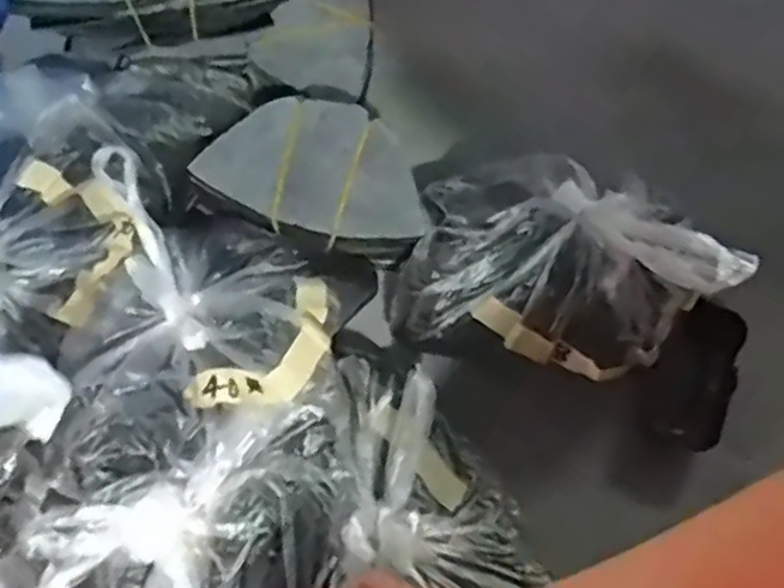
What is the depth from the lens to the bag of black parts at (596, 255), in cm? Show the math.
Edges: (422, 201), (759, 262)
Actual size across the line of sight ≈ 23.1 cm
Apparent size = sqrt((759 - 422)^2 + (262 - 201)^2) = 342 px
Focal length ≈ 780 px
Depth = focal length * actual size / apparent size = 780 * 23.1 / 342 = 52.7 cm
